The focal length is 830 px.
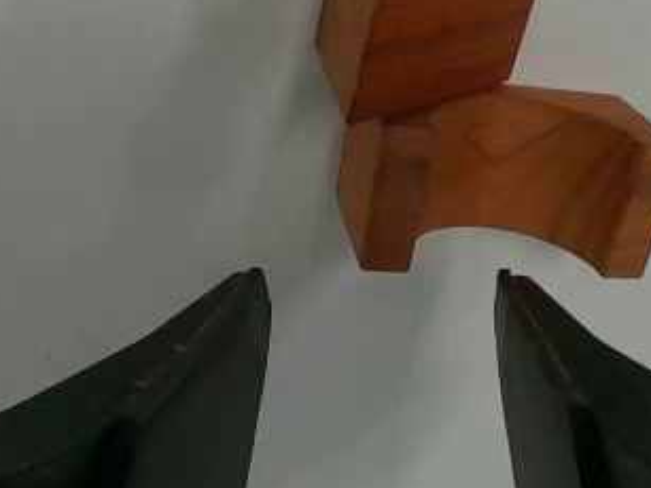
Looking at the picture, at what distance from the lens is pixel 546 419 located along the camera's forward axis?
9.6cm

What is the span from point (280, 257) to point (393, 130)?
5.2 cm

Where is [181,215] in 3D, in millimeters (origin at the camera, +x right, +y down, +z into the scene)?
(-29, -6, 174)

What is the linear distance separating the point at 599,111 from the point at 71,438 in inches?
4.75

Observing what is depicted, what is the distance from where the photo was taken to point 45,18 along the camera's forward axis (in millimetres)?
151

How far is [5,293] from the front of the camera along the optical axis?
17.8 centimetres

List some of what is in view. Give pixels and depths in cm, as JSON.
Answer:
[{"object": "arch block", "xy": [516, 181], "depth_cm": 16.9}, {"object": "chunky block", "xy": [429, 22], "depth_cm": 13.0}]

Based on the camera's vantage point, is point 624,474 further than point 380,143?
No

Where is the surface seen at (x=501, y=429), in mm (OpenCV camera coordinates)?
(46, 49, 218)

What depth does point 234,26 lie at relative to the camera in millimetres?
156

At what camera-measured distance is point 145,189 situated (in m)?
0.17

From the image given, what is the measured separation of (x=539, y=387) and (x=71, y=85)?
0.10 m

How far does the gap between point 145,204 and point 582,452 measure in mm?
117

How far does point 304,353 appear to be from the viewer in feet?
0.64

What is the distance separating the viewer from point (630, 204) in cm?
15.6

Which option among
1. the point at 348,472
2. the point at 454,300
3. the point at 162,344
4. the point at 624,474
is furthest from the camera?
the point at 348,472

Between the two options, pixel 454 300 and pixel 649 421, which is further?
pixel 454 300

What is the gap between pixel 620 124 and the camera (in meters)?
0.16
